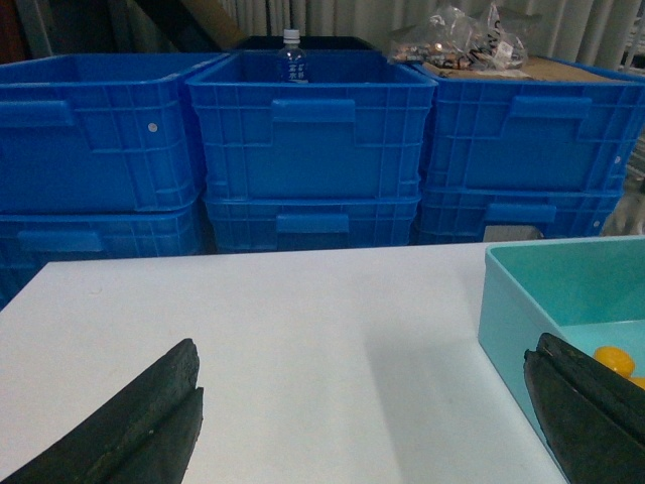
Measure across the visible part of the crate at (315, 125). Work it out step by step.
Real size ≈ 28.6 cm
Endpoints: (202, 125), (423, 125)
Size in pixels = 423 - 202 = 221 px
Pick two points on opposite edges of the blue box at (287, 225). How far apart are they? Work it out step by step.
Real size ≈ 28.9 cm
Endpoints: (213, 226), (410, 224)
Size in pixels = √((410 - 213)² + (226 - 224)²) = 197 px
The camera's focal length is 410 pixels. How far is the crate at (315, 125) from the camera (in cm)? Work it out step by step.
Depth = focal length · real size / size in pixels = 410 · 28.6 / 221 = 53.1 cm
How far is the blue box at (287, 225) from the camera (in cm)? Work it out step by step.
Depth = focal length · real size / size in pixels = 410 · 28.9 / 197 = 60.1 cm
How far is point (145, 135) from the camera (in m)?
0.48
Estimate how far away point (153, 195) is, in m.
0.52
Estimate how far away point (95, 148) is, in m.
0.48
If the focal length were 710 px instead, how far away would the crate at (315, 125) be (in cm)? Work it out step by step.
Depth = focal length · real size / size in pixels = 710 · 28.6 / 221 = 91.9 cm
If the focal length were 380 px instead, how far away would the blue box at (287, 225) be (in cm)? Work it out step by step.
Depth = focal length · real size / size in pixels = 380 · 28.9 / 197 = 55.7 cm
